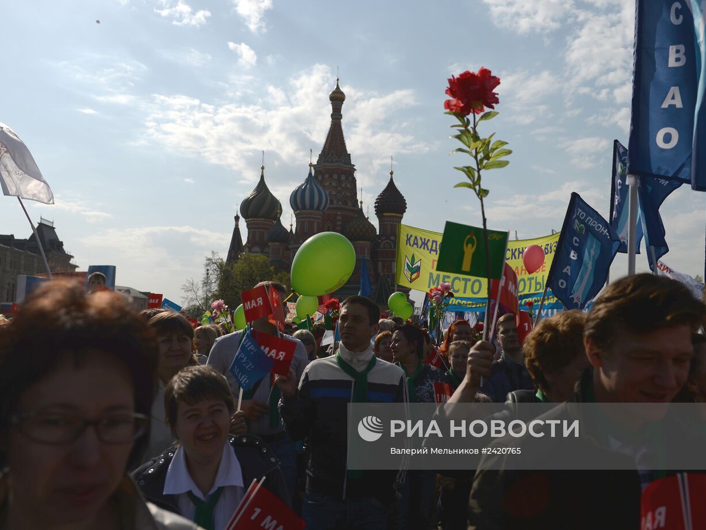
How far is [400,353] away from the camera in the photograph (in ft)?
19.2

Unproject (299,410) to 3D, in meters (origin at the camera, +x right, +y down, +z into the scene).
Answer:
(-0.35, 0.95, 4.40)

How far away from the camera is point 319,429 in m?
4.39

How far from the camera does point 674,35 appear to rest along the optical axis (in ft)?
15.3

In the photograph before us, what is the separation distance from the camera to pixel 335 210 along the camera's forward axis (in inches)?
2940

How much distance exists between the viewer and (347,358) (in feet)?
14.9

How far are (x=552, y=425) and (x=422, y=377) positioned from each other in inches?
158

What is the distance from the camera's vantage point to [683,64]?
4613mm

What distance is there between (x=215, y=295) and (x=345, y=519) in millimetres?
62058

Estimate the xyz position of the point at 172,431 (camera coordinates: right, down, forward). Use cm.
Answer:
(-85, 78, 317)

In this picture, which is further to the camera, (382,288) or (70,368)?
(382,288)

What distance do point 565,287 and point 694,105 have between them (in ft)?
11.0

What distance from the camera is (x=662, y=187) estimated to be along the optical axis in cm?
708

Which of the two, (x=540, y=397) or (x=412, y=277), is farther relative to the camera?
(x=412, y=277)

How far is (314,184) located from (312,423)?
225ft

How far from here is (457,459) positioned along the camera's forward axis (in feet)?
11.5

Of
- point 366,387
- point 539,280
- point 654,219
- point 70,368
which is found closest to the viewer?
point 70,368

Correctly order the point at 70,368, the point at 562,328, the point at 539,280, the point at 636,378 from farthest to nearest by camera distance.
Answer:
the point at 539,280
the point at 562,328
the point at 636,378
the point at 70,368

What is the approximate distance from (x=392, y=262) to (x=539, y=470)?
73.1m

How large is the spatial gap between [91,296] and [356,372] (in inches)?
126

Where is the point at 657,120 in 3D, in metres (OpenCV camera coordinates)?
(2.08, -0.99, 4.61)

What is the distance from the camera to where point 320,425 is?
4.39m

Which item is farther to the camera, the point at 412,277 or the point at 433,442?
the point at 412,277
